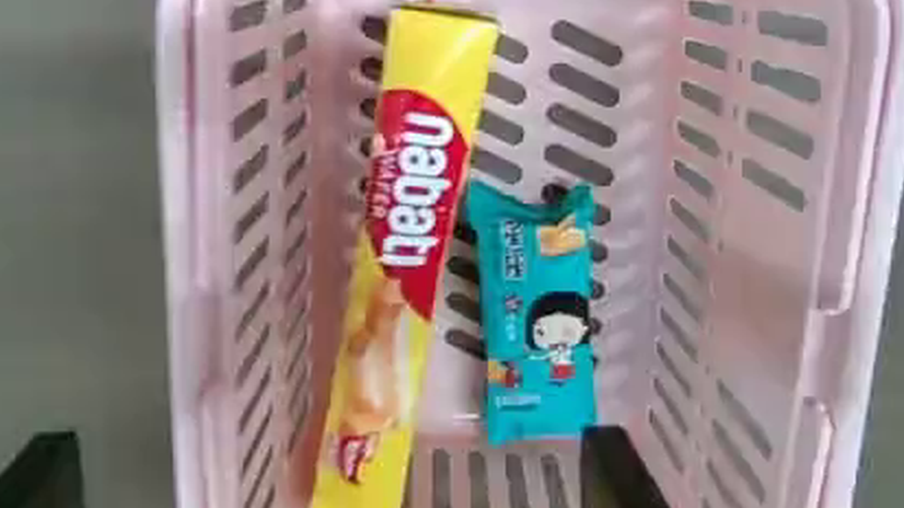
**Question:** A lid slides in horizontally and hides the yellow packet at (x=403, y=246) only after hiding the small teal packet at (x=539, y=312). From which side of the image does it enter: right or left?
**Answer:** right

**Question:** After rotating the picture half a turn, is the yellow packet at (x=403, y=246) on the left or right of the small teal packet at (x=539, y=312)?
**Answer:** right

